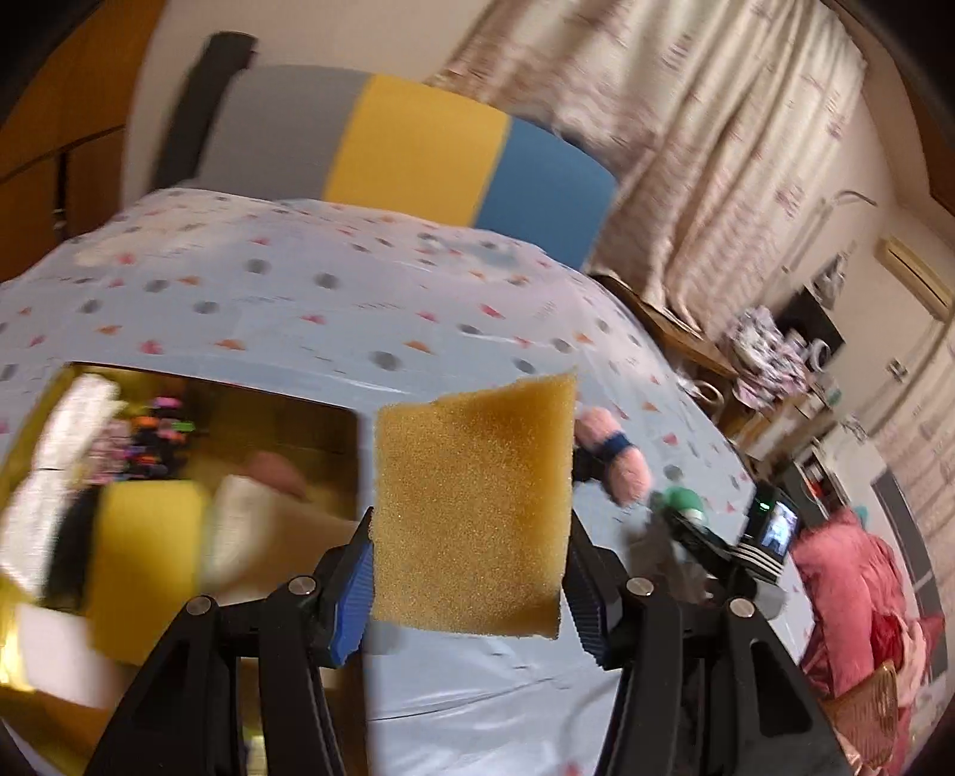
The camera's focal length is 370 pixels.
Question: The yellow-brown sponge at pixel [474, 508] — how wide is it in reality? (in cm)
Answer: Something like 5.4cm.

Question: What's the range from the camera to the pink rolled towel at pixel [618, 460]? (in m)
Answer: I'd say 0.386m.

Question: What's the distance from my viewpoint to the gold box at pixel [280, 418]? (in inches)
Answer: I'd estimate 9.6in.

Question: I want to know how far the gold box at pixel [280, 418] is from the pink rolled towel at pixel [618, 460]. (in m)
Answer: About 0.341m apart.

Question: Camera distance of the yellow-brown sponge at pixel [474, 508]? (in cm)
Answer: I'd estimate 9.4cm.

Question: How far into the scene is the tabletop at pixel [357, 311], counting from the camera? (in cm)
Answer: 44.0cm, roughly.

